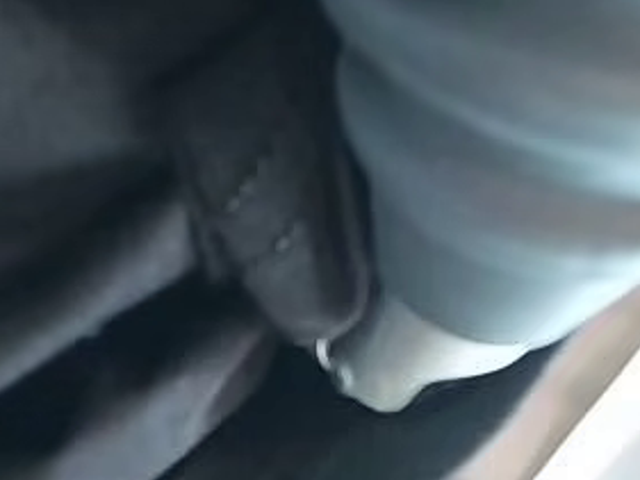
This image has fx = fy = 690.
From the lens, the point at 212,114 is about 8cm away.
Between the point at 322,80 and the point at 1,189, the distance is 4cm.
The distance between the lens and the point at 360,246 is 9cm.
